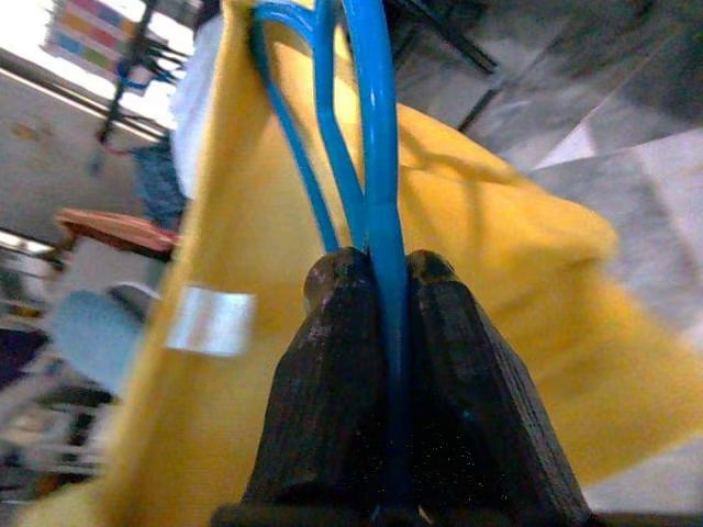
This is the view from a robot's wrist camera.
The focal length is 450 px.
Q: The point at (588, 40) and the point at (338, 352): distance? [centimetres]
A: approx 117.5 cm
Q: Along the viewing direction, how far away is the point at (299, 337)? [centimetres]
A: I'd say 6.7 cm.
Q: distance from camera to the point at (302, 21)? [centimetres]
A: Roughly 12.3 cm from the viewpoint.
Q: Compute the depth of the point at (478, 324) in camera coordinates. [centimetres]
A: Maybe 6.7 cm.
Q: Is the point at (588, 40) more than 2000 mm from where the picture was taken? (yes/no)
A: No.
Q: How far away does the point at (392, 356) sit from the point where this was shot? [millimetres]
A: 71 mm from the camera.
